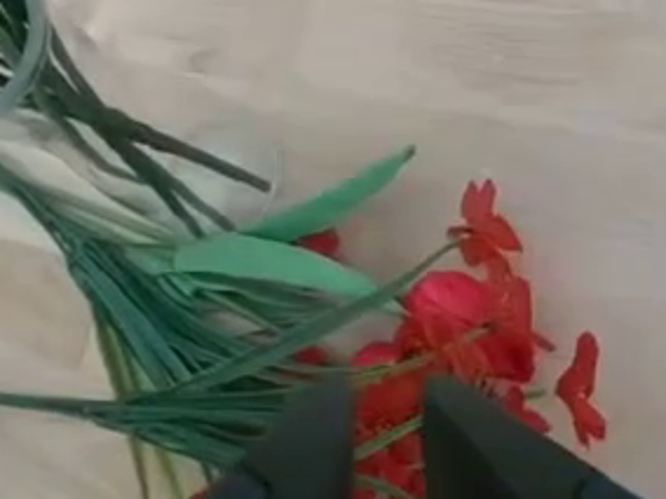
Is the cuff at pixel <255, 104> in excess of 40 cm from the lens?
I don't see a cuff.
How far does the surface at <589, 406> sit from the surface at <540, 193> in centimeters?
It's about 7.9 cm.
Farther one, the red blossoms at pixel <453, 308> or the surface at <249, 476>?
The red blossoms at pixel <453, 308> is the more distant one.
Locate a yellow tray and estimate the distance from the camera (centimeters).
No yellow tray in view, so I can't say.
